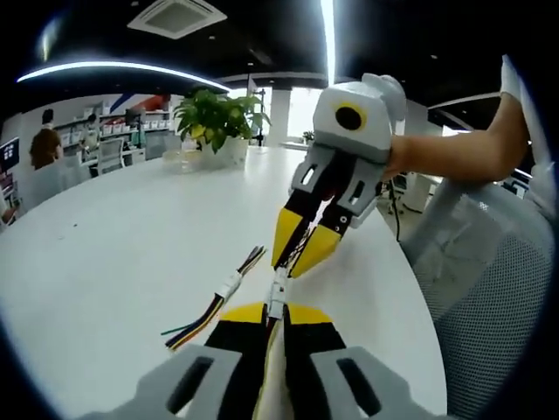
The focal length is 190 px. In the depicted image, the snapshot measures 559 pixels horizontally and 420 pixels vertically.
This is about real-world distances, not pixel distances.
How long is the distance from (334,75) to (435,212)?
193.92 inches

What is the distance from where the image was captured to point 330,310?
0.149 metres

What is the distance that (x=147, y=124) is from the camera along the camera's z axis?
3.931 metres

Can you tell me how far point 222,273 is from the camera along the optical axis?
0.599 ft

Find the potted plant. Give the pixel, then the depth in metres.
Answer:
[219,118], 0.573 metres

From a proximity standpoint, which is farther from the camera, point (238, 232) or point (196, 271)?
point (238, 232)

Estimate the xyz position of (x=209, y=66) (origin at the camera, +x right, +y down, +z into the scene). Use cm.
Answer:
(-181.5, -397.7, 342.4)

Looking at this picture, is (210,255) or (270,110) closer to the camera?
(210,255)

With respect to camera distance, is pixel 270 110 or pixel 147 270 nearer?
pixel 147 270

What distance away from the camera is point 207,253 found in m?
0.210

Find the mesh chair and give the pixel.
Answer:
(489, 288)

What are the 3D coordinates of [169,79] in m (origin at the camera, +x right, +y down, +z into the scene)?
(-3.107, -3.945, 3.464)

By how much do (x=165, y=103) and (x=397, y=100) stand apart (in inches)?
260.10

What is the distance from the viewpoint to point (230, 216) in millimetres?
306

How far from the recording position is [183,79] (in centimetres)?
369.0

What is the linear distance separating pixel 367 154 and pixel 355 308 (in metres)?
0.145

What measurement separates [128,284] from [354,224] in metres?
0.230

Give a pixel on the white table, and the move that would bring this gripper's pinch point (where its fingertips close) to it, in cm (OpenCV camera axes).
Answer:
[130, 236], offset (-22.1, -2.1, 9.0)

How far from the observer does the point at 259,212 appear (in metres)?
0.330

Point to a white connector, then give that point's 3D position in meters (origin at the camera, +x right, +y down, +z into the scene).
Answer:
(276, 295), at (-0.001, 0.057, 0.128)

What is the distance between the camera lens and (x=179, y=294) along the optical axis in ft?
0.480
